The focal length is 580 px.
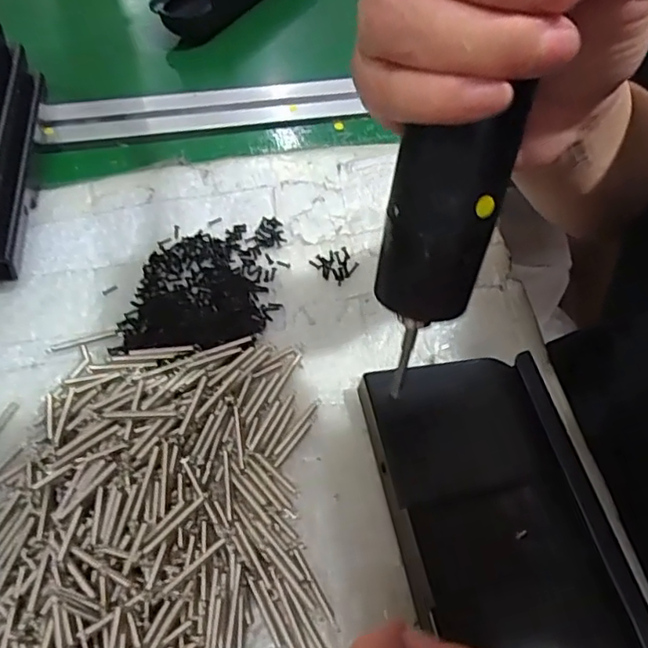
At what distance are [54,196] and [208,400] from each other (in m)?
0.182

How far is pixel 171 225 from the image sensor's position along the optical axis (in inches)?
13.47

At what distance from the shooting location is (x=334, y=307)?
1.025 feet

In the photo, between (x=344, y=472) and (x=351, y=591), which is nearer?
(x=351, y=591)

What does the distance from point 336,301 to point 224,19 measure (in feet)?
0.939

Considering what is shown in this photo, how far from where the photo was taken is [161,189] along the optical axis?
1.172 ft

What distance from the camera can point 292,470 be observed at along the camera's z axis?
0.264 m

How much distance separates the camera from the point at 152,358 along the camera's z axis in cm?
28.7

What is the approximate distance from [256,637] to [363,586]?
0.151ft

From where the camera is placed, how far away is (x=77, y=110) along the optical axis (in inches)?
16.32

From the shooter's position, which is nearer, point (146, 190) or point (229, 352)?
point (229, 352)

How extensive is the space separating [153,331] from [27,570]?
4.62 inches

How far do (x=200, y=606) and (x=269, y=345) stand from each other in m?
0.122

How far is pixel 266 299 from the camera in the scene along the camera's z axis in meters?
0.315

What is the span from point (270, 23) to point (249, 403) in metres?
0.342

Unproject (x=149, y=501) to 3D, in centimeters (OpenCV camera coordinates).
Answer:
(-7.3, 7.4, 24.5)

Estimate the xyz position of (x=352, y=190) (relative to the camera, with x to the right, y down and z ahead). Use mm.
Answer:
(18, -83, 357)

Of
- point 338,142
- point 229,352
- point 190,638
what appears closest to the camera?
point 190,638

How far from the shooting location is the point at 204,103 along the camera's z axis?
416 millimetres

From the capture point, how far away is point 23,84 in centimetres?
37.4

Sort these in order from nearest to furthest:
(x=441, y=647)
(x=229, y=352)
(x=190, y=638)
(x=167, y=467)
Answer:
(x=441, y=647), (x=190, y=638), (x=167, y=467), (x=229, y=352)

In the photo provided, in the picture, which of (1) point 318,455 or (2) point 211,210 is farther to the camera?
(2) point 211,210

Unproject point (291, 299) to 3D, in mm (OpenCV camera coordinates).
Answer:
(-18, -13, 316)
